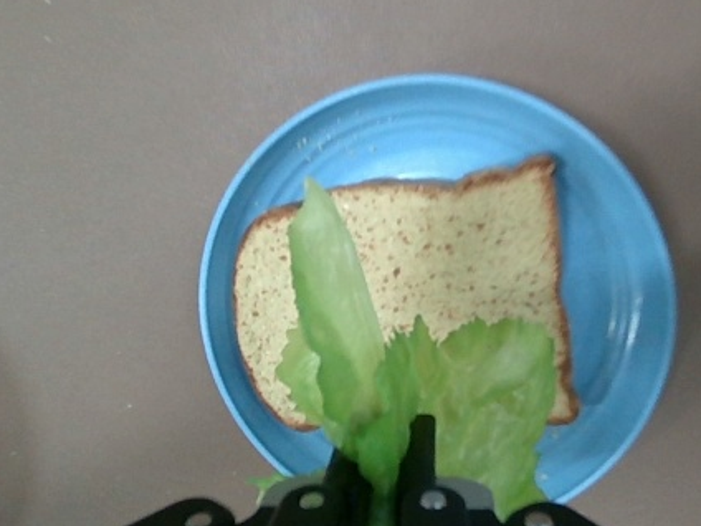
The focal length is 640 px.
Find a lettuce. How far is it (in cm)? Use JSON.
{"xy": [361, 384], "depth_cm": 14.9}
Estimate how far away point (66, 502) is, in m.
0.338
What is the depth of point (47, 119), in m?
0.301
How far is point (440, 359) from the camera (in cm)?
17.4
